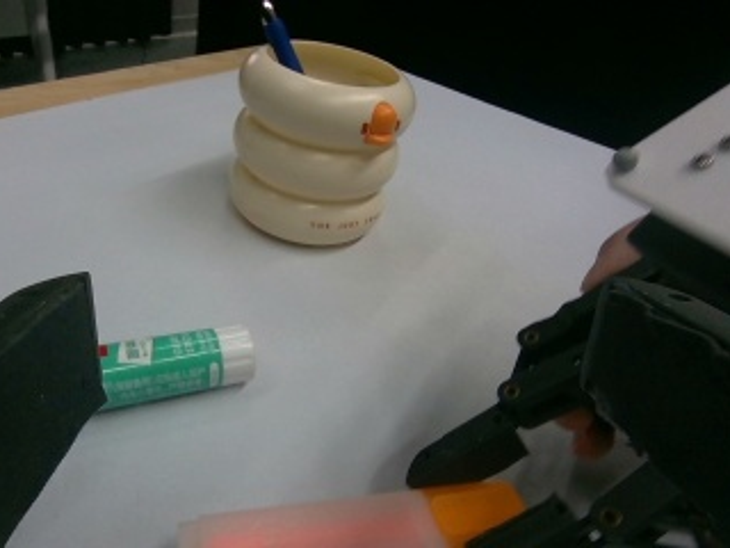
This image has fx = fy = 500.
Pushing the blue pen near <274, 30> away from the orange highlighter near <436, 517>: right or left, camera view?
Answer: Left.
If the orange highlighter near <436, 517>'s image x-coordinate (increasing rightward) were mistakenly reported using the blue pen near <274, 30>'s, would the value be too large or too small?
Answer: Too small.
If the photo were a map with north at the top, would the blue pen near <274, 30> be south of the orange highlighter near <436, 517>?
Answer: No.
